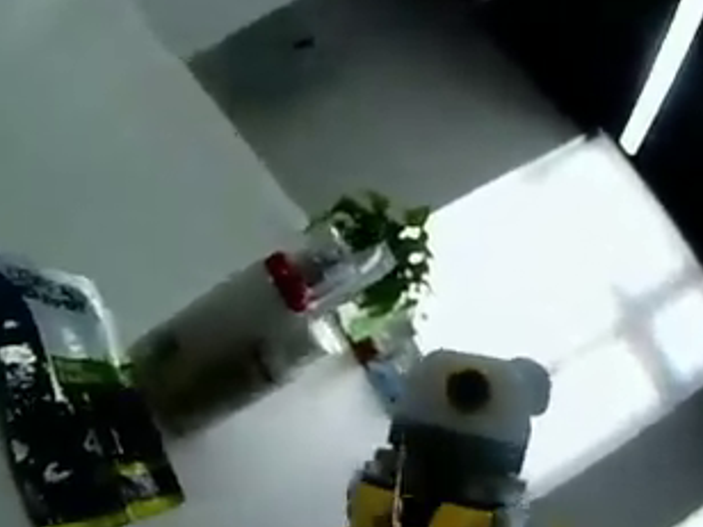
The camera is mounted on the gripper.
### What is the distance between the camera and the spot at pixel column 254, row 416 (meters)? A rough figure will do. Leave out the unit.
0.44

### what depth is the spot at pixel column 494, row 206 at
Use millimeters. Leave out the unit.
2848

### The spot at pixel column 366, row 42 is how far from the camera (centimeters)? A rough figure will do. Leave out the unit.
334

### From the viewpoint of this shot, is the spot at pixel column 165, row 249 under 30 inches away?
yes

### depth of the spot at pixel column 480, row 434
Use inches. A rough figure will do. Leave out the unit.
9

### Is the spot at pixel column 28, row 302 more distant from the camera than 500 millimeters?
no

